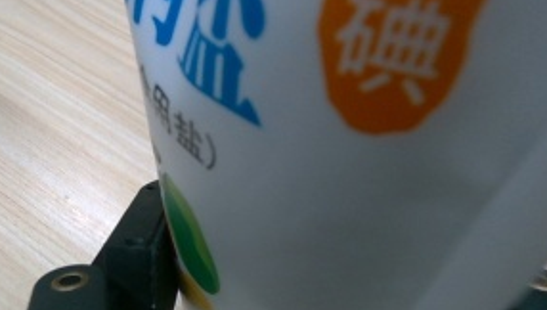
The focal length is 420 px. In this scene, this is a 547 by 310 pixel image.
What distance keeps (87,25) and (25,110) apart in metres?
0.081

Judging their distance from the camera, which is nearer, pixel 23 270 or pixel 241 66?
pixel 241 66

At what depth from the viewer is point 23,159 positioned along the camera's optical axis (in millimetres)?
168

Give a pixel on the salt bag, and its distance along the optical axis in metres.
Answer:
(373,171), 0.045 metres

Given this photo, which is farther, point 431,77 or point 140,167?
point 140,167

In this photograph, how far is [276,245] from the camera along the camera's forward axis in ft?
0.183

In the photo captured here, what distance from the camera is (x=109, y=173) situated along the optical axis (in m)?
0.175

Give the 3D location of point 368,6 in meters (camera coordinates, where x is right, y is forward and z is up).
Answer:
(0.008, 0.038, 0.013)

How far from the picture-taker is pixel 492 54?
3.9cm

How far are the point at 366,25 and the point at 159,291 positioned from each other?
0.060 m

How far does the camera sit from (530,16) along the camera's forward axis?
1.48 inches

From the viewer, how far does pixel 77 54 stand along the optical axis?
0.736 feet

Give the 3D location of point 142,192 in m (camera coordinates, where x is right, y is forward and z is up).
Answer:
(-0.030, 0.093, -0.009)

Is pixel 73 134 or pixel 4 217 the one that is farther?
pixel 73 134

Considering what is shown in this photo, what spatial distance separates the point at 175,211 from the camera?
0.224 feet

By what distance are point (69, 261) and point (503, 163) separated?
144 millimetres

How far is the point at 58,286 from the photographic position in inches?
2.55
